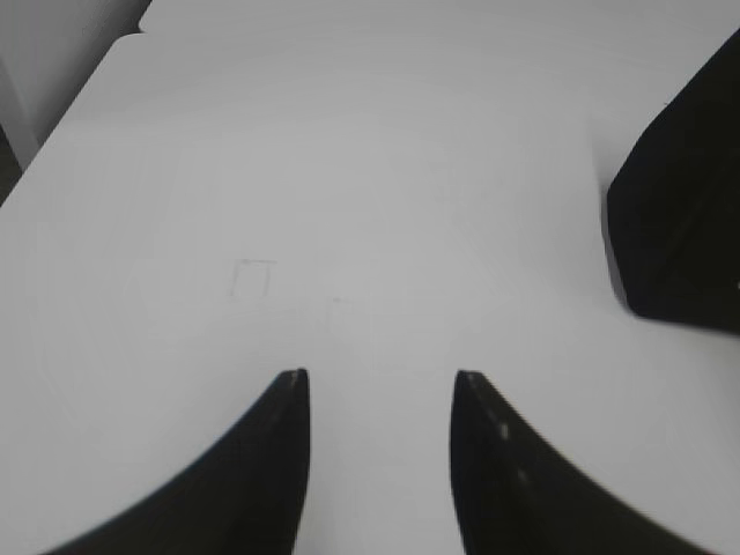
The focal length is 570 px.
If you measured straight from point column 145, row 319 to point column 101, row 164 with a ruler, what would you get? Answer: About 15.7 cm.
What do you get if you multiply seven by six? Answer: Forty-two
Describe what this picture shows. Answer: Two dark gripper fingers reach in from the bottom over a mostly bare, pale surface with a few faint marks, and part of a black object is visible at the right edge.
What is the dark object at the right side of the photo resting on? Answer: A pale, flat surface
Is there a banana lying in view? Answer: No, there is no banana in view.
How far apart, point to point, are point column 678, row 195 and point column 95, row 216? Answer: About 36.3 cm.
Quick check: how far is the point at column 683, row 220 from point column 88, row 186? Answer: About 38.3 cm.
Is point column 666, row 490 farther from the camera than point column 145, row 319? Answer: No.
